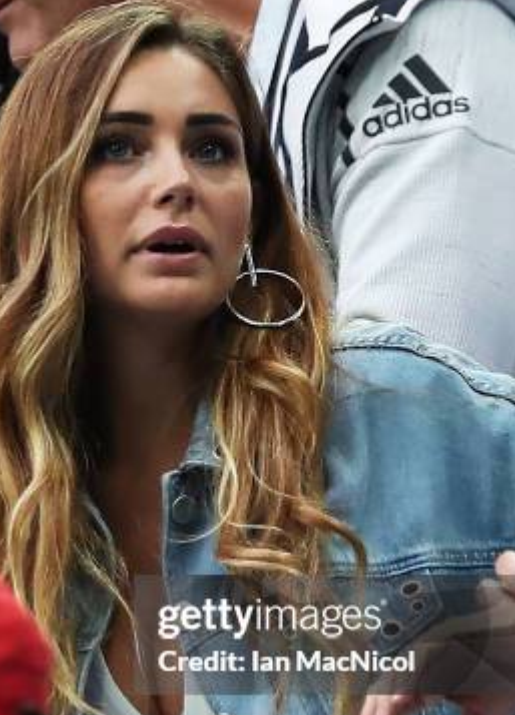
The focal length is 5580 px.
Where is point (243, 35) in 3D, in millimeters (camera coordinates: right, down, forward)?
(-24, -559, 9688)

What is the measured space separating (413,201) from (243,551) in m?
1.57

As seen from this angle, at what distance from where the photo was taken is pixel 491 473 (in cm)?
726

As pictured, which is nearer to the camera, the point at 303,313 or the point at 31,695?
the point at 31,695

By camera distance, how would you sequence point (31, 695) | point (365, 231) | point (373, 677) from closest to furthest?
point (31, 695) → point (373, 677) → point (365, 231)

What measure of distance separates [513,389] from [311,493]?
306 mm

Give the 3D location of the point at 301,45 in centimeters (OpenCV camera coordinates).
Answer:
(7, -51, 913)

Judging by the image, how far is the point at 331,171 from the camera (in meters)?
8.90

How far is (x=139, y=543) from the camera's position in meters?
7.50

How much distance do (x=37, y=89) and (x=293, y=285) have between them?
1.47 ft

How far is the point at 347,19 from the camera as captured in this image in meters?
8.93

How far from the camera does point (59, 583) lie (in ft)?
23.7

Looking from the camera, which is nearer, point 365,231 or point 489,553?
point 489,553

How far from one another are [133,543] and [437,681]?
113cm

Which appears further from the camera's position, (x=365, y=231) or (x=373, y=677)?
(x=365, y=231)

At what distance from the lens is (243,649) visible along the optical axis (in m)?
7.12

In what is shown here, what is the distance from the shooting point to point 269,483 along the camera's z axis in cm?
726

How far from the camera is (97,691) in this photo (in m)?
7.26

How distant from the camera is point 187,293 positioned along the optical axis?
7.51 meters

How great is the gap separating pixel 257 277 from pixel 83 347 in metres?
0.27

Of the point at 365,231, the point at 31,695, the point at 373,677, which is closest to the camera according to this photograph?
the point at 31,695

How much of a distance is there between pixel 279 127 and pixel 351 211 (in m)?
0.27

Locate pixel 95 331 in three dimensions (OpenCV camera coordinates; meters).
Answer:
(-0.23, -0.04, 7.76)
